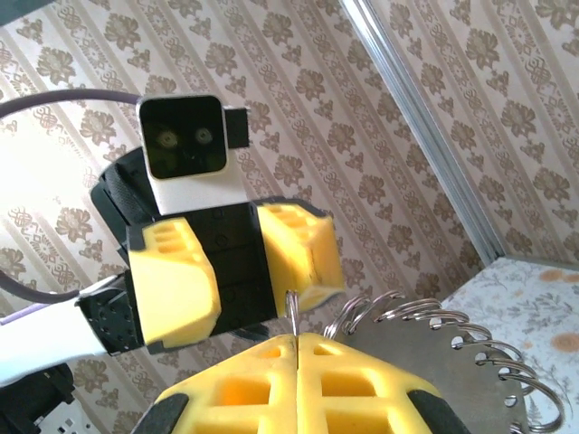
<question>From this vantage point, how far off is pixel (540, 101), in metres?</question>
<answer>0.556 m</answer>
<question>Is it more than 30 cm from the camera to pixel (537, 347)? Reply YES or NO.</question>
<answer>YES</answer>
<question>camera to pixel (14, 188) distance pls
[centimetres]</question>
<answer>66.3 cm</answer>
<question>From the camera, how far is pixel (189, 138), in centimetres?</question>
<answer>18.9 cm</answer>
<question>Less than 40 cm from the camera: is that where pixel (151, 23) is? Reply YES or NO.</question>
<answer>NO</answer>
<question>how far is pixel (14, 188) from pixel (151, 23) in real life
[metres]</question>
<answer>0.416 m</answer>
